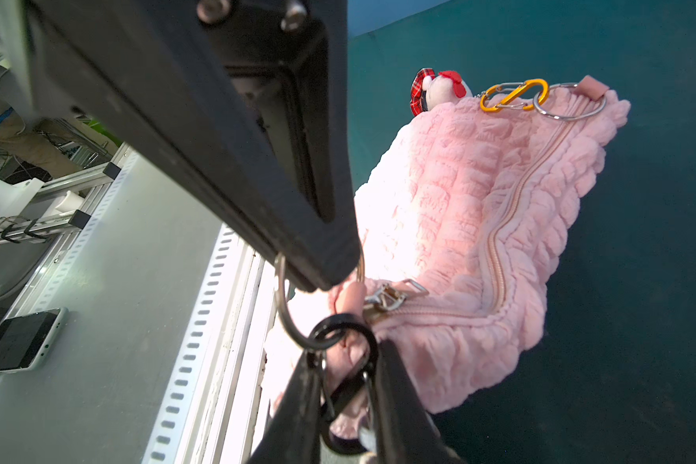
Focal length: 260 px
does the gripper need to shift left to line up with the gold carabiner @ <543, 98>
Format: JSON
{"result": false}
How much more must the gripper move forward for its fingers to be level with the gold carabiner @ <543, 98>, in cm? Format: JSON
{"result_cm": 13.8}
